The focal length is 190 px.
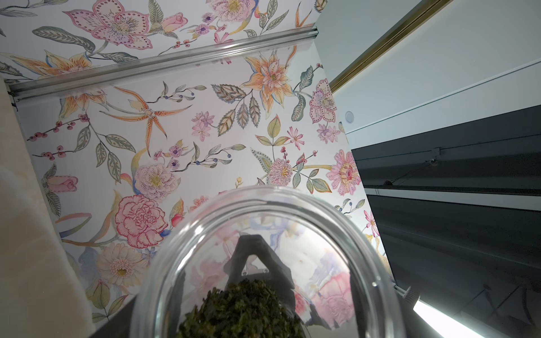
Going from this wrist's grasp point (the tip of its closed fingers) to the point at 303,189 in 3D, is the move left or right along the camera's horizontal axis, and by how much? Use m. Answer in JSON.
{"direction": "right", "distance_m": 0.132}

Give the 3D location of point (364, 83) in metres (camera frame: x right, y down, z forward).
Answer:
(0.956, -0.749, 1.869)

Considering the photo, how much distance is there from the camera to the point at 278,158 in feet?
2.297

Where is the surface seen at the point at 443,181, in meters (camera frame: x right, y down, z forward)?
(1.874, 0.169, 2.017)

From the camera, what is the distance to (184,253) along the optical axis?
0.078 metres

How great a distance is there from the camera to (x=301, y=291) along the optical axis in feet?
0.279

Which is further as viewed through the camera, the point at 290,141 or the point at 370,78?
the point at 370,78

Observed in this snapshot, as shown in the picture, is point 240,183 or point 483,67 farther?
point 483,67

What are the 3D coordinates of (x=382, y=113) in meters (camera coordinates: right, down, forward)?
(1.110, -0.471, 1.839)

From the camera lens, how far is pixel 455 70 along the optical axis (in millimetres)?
1247

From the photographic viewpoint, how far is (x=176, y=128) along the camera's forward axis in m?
0.621

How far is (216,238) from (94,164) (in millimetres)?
674

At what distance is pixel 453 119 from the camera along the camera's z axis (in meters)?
1.386

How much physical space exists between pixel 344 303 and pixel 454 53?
1793 mm

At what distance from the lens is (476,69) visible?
1161 mm

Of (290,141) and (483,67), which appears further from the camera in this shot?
(483,67)

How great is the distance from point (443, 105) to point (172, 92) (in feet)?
5.863

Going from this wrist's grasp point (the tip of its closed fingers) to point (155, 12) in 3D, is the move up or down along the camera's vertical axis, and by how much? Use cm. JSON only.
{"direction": "up", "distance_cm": 39.6}

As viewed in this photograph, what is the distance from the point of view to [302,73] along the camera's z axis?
751mm

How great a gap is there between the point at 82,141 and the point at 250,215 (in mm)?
712

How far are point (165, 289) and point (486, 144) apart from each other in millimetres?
2821

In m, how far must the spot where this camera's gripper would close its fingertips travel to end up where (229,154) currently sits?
0.584

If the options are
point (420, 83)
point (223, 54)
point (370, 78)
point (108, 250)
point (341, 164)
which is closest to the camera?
point (108, 250)

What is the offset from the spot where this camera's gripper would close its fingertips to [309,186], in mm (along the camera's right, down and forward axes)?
(158, 26, 627)

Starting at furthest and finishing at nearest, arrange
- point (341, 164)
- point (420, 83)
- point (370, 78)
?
point (370, 78), point (420, 83), point (341, 164)

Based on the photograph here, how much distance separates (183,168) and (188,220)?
0.588 meters

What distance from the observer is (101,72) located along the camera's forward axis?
55.0 centimetres
